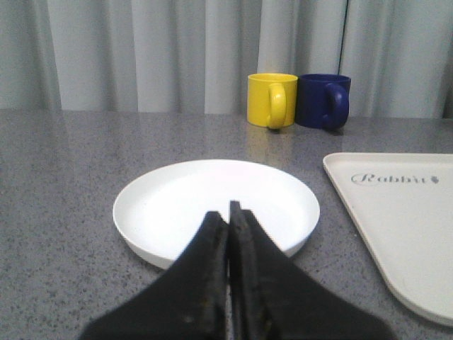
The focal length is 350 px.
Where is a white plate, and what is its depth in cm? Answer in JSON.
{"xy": [213, 202], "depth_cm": 35.6}
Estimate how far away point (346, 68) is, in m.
0.649
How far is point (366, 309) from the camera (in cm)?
22.5
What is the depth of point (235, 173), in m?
0.404
